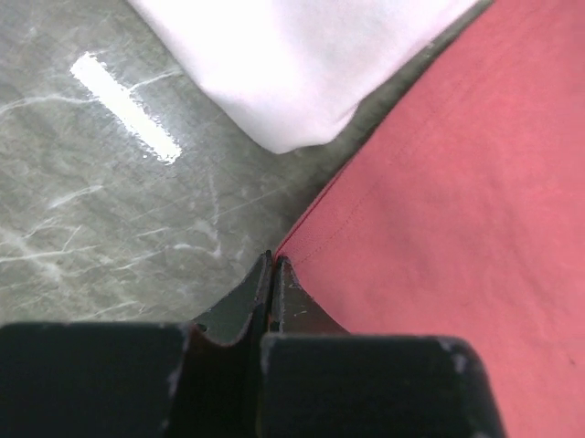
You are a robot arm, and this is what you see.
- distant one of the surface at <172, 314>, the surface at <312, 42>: the surface at <172, 314>
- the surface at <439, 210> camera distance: 8.1 in
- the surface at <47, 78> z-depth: 5.9 in
